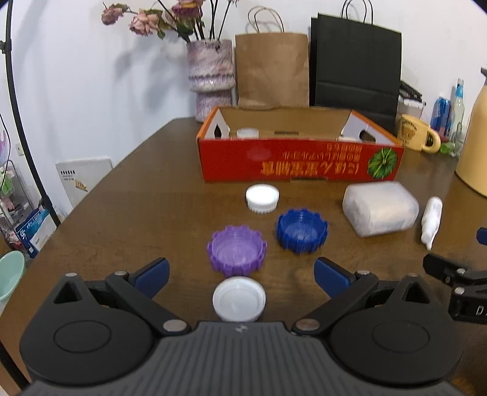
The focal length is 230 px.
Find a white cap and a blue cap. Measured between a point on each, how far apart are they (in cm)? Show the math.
White cap: pixel (262, 197), depth ≈ 27.4 cm
Blue cap: pixel (301, 231), depth ≈ 22.7 cm
Difference across the image ≈ 5.1 cm
Depth difference = 27.4 − 22.7 = 4.7 cm
Distance = √(difference across the image² + depth difference²) = √(5.1² + 4.7²) = 6.9 cm
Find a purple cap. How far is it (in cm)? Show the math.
Location: (237, 250)
Opposite edges: (207, 252), (266, 250)
Size in pixels = √((266 − 207)² + (252 − 250)²) = 59 px
Physical size ≈ 5.2 cm
Depth = focal length × physical size ÷ size in pixels = 230 × 5.2 ÷ 59 = 20.3 cm
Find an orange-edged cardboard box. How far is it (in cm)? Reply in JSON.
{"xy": [300, 142], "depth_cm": 29.1}
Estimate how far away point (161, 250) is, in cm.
22.8
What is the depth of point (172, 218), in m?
0.271
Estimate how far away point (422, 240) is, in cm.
20.7
